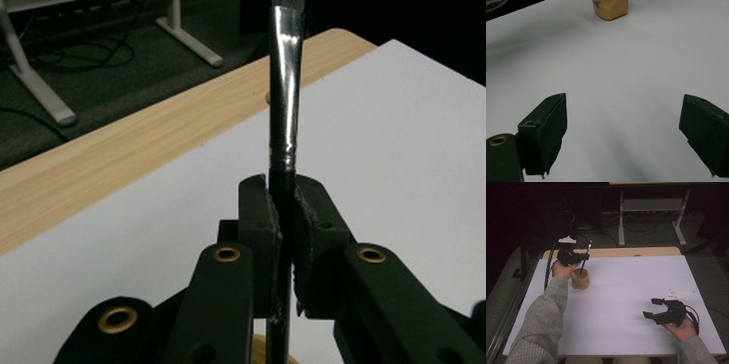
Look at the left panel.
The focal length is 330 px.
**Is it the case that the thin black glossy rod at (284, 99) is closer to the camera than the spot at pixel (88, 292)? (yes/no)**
yes

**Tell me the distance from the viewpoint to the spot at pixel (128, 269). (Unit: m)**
Close to 0.242 metres.

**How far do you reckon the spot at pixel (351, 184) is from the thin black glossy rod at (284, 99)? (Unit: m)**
My estimate is 0.253 metres.

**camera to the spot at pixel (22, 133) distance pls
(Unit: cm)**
Its depth is about 124.8 centimetres.

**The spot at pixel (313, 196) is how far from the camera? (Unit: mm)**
I'd say 93 millimetres.

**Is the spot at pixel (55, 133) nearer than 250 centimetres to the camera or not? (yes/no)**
yes

